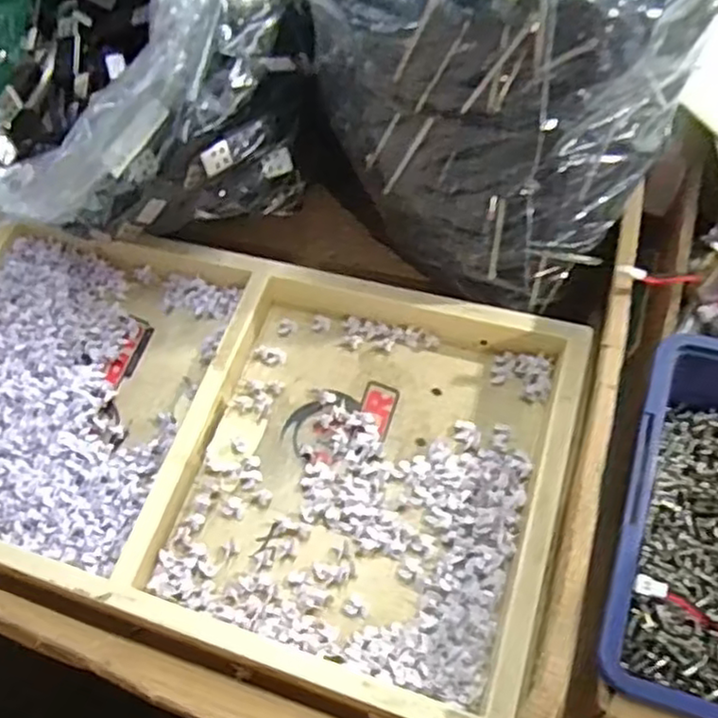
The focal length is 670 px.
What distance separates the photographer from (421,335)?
0.358 metres

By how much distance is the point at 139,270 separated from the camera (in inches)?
14.75

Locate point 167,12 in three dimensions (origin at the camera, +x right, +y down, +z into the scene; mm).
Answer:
(-87, -150, 310)

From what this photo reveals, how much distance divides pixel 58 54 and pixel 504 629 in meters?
0.398

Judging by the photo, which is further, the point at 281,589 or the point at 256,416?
the point at 256,416

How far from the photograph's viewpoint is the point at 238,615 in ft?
0.893

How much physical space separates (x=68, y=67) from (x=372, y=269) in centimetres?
21.8

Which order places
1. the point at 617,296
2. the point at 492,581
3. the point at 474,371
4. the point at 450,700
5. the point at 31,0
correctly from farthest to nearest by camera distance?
1. the point at 31,0
2. the point at 474,371
3. the point at 617,296
4. the point at 492,581
5. the point at 450,700

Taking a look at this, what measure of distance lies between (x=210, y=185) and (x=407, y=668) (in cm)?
24.8

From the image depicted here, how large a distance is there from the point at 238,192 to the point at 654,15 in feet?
0.606

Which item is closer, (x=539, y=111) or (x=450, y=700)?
(x=450, y=700)

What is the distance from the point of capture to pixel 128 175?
33.3 cm

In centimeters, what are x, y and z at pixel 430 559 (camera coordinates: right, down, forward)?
(3.0, 8.9, 29.3)

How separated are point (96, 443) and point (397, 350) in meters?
0.160

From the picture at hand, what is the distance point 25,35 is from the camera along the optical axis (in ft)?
1.323

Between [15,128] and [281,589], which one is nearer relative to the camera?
[281,589]

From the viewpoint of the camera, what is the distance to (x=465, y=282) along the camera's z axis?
14.35 inches

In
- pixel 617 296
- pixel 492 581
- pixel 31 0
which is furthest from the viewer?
pixel 31 0

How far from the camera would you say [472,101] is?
0.294 metres

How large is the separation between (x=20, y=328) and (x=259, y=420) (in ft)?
0.456

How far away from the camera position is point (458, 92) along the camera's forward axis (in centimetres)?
29.2

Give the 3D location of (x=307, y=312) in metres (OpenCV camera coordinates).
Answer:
(-0.030, -0.023, 0.369)

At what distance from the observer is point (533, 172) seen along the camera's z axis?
309mm
